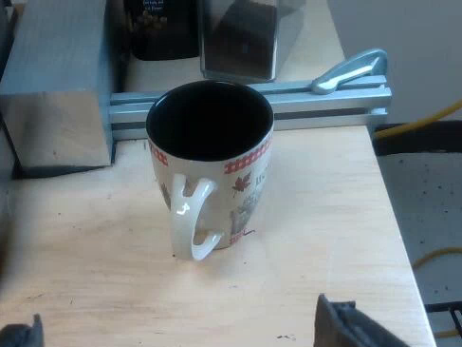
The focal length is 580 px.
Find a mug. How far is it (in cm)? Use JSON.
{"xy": [249, 195], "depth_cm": 38.4}
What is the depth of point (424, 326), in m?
0.372
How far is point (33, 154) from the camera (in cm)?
48.4
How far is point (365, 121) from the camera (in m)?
0.503
